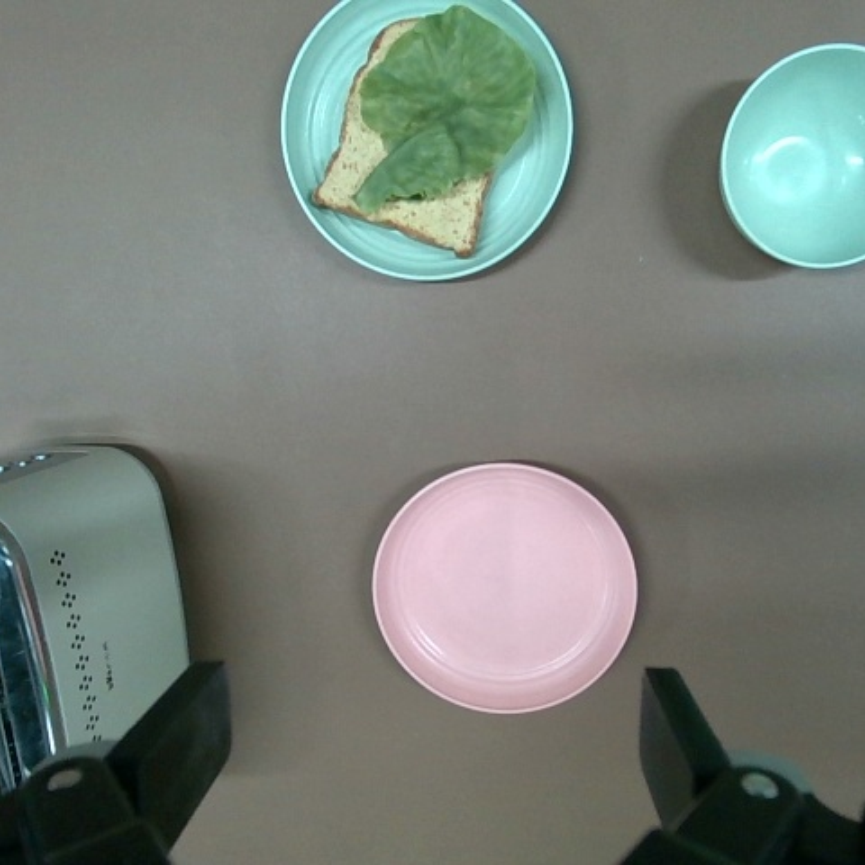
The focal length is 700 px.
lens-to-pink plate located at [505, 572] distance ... 0.54 m
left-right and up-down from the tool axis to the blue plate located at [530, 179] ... right 0.04 m / up 0.22 m
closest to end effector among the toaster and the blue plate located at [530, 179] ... the toaster
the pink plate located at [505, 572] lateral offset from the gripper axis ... right 0.03 m
